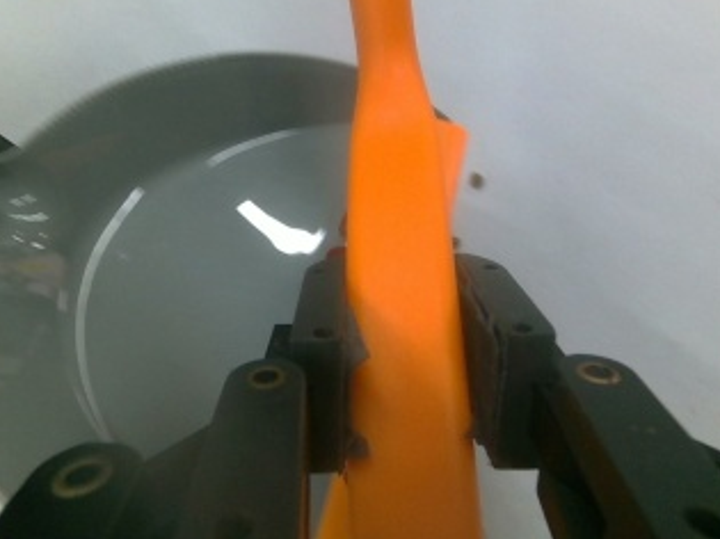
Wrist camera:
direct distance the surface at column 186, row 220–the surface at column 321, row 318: 5.4 inches.
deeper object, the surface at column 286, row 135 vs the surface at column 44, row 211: The surface at column 286, row 135.
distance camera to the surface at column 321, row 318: 3.2 inches.
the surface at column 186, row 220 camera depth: 7.9 inches.
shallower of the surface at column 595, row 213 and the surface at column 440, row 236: The surface at column 440, row 236.
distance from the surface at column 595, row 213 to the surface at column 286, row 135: 5.0 inches.
